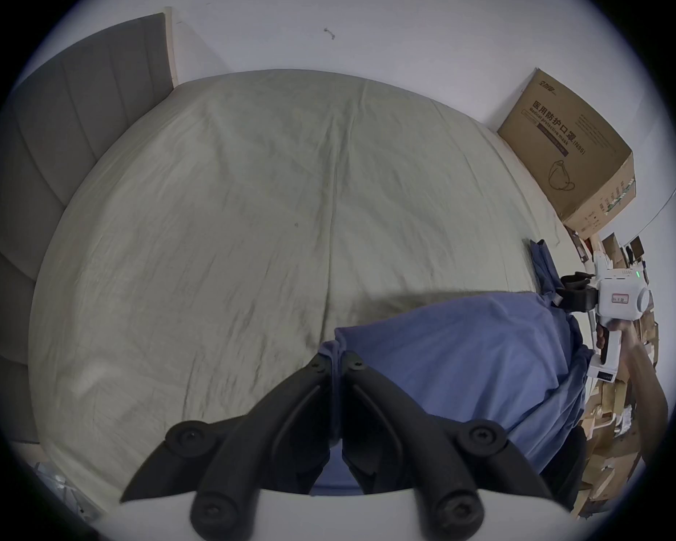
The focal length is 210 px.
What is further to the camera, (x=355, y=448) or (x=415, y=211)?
(x=415, y=211)

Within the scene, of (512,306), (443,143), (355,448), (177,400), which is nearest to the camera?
(355,448)

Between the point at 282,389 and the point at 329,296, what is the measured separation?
0.113 metres

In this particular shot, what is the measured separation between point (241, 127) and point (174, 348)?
1.112ft

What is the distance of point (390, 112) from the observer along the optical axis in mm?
397

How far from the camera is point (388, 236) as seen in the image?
223 mm

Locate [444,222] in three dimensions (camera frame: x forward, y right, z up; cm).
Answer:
(25.4, 14.6, 6.5)

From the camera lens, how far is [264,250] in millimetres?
188

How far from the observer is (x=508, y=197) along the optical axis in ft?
1.171

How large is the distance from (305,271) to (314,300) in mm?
28

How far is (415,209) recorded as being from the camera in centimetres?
25.1

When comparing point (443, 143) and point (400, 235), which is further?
point (443, 143)

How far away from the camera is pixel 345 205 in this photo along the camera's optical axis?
0.229 m

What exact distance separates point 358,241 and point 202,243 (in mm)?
160

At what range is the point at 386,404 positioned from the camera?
63 mm

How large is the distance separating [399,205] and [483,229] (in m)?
0.155

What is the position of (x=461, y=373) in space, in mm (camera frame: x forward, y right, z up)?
(178, 131, -110)

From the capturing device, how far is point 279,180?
8.99 inches

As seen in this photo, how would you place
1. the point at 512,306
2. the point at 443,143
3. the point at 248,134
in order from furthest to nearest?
the point at 443,143, the point at 248,134, the point at 512,306

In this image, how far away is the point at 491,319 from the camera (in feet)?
0.675

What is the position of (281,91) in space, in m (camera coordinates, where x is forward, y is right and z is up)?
(0.368, -0.138, 0.440)

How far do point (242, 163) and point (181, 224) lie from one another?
11.5cm

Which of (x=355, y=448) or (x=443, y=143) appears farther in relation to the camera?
(x=443, y=143)
